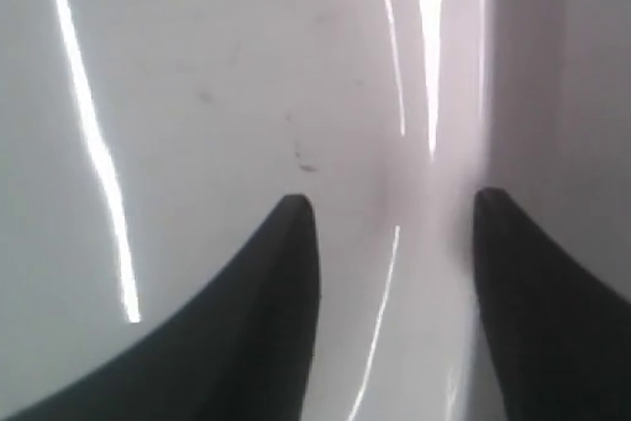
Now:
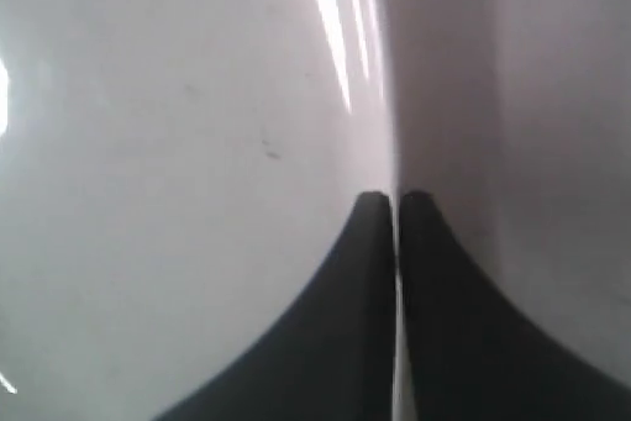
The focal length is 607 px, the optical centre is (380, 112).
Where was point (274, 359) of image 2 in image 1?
on the gripper
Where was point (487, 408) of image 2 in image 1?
on the gripper
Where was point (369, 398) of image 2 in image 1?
on the gripper
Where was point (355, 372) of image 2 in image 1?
on the gripper
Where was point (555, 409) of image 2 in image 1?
on the gripper
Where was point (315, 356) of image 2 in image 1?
on the gripper
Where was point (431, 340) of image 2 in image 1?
on the gripper
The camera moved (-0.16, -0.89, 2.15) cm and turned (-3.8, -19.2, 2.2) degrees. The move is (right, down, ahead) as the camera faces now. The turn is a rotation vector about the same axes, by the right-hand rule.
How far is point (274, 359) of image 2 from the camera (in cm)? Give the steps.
Match in image 1: it moves with the camera, so can't triangulate
Estimated depth ≈ 7.6 cm
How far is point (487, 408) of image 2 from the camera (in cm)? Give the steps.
Match in image 1: it moves with the camera, so can't triangulate
Estimated depth ≈ 6.0 cm
